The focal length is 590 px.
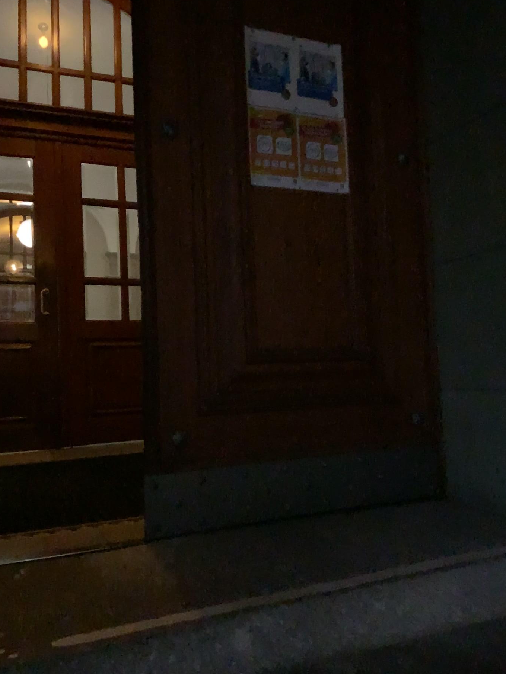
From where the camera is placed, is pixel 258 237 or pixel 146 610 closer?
pixel 146 610

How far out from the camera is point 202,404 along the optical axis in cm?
207

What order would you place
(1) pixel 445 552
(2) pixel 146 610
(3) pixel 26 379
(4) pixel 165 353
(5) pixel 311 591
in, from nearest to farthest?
(2) pixel 146 610 → (5) pixel 311 591 → (1) pixel 445 552 → (4) pixel 165 353 → (3) pixel 26 379

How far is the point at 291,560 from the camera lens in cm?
168

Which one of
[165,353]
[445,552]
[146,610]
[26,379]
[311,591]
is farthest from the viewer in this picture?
[26,379]

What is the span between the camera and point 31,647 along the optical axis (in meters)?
1.24

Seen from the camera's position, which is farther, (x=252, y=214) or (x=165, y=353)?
(x=252, y=214)

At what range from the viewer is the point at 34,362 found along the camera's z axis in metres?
4.94

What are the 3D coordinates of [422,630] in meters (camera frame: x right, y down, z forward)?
(0.44, 0.76, 1.55)

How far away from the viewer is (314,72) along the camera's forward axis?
2.32 m

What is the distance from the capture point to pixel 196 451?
205 centimetres

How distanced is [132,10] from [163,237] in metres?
0.81

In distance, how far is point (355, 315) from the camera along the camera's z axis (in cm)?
232

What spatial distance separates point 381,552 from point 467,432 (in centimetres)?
77

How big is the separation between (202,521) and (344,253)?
113 centimetres

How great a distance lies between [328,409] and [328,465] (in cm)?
21

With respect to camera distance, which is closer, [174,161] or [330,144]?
[174,161]

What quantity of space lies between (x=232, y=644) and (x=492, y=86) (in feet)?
6.50

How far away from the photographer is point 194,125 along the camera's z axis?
2.13 metres

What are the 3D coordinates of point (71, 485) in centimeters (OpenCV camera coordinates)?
(-97, 79, 317)

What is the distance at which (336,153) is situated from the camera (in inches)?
91.6

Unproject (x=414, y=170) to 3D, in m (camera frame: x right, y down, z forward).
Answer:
(0.68, -0.71, 2.49)

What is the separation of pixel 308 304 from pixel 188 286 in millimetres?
473
